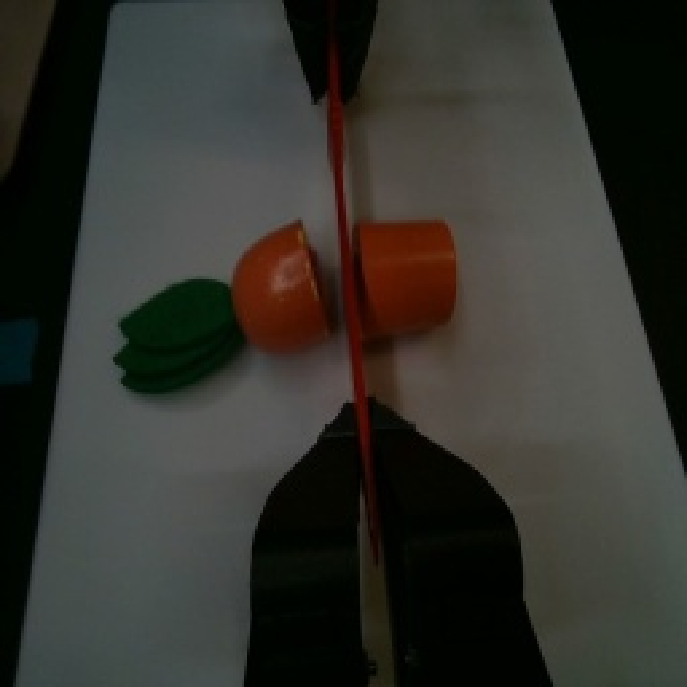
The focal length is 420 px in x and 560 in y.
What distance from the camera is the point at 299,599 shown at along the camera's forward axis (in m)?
0.071

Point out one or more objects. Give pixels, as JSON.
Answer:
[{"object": "white board", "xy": [538, 162]}]

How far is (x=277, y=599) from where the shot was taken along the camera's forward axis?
0.071 meters
